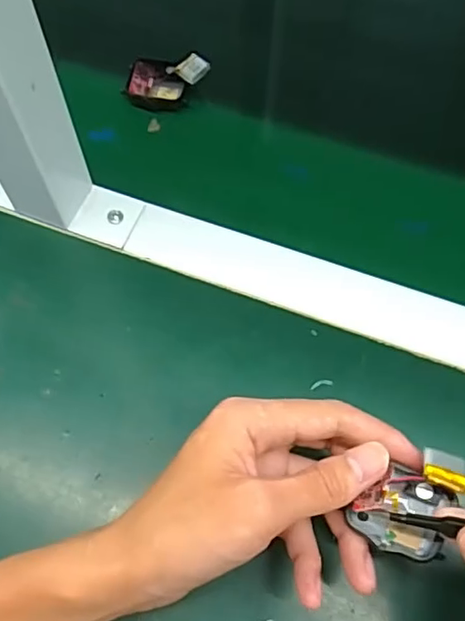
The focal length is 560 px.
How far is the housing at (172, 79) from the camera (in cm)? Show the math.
Endpoints: (125, 84), (208, 73)
Real size ≈ 6.0 cm
Apparent size = √((208 − 125)² + (84 − 73)²) = 84 px
Depth = focal length × real size ÷ apparent size = 560 × 6.0 ÷ 84 = 40.0 cm
